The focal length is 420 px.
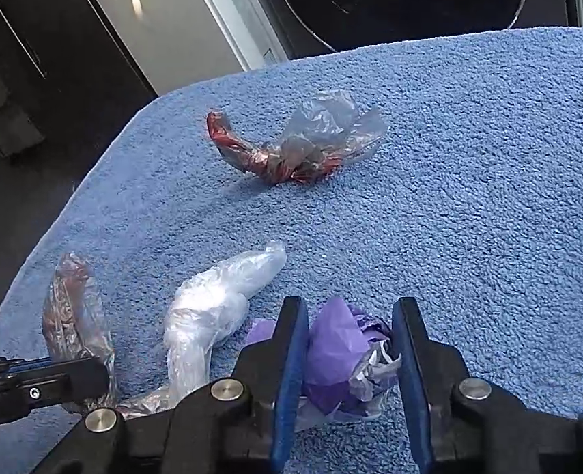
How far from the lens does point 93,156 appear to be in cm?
160.9

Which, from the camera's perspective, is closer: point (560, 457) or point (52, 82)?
point (560, 457)

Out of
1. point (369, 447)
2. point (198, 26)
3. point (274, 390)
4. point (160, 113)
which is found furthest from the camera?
point (198, 26)

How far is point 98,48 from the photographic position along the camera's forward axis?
3.449ft

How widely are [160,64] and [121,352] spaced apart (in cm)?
90.0

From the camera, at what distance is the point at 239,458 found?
6.8 centimetres

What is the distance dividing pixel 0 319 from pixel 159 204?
9.07 inches

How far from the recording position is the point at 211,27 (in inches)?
31.91

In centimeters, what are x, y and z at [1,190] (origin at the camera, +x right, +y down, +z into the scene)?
(-228.1, -30.3, 269.5)

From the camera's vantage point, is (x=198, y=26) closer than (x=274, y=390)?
No

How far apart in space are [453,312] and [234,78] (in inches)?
14.16

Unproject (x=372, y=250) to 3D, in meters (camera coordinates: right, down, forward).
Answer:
(0.040, 0.007, 0.206)

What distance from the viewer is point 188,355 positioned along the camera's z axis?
176mm

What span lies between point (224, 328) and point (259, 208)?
9.4cm

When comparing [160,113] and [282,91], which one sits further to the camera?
[160,113]

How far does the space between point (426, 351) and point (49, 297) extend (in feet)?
0.582

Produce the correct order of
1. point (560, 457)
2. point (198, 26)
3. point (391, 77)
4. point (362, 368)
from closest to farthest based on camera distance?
point (560, 457), point (362, 368), point (391, 77), point (198, 26)

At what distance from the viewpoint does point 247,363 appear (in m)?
0.095

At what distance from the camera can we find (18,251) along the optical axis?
1796 millimetres

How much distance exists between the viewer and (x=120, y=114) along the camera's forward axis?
1.286 metres

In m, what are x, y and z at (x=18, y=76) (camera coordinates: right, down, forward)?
(-1.127, -0.604, 1.343)

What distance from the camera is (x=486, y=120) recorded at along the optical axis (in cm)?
22.2

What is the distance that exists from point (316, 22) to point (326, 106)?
63.7 cm
